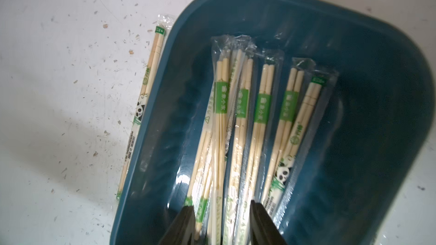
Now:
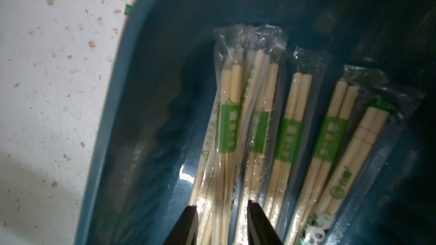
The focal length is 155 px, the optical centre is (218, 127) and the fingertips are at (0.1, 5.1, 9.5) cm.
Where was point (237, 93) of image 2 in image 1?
[226, 76]
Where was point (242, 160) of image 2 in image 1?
[232, 122]
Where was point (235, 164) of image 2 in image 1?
[227, 126]
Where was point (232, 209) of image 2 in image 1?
[227, 159]
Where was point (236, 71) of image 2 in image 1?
[225, 62]
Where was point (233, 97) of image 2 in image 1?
[224, 78]
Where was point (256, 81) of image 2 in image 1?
[238, 68]
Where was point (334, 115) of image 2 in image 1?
[290, 89]
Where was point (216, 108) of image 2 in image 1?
[213, 87]
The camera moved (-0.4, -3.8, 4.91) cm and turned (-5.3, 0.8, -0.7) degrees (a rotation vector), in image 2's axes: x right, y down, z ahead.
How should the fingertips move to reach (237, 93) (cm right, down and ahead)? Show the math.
Match in image 1: (226, 76)
Lens distortion: small, but non-square pixels can throw off triangulation
Depth by eye ≈ 8.6 cm
Right of the camera ≈ 1.0 cm
Down from the camera ≈ -1.7 cm
From the fingertips = (right, down, depth) - fingertips = (1.0, -1.7, 8.6) - (0.1, 5.1, 9.5) = (0.9, -6.8, -0.9) cm
Between the fingers? no
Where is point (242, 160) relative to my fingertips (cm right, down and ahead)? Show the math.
Match in image 1: (232, 122)
Lens distortion: small
Without the rotation = (232, 122) rotated by (5.3, -0.8, 0.7) degrees = (230, 108)
Parallax in y = 108 - 160 = -52 px
Pixels from centre = 108 - 127 = -19 px
Depth = (focal length · move down - pixels from centre · move ahead) / parallax = (155 · (-3.8) - (-19) · 4.91) / (-52) = (-589 - (-93.29)) / (-52) = -495.71 / (-52) = 9.5 cm
Right of the camera ≈ 1.4 cm
Down from the camera ≈ 1.9 cm
From the fingertips = (right, down, depth) - fingertips = (1.4, 1.9, 9.5) - (0.1, 5.1, 9.5) = (1.3, -3.2, 0.0) cm
Between the fingers? no
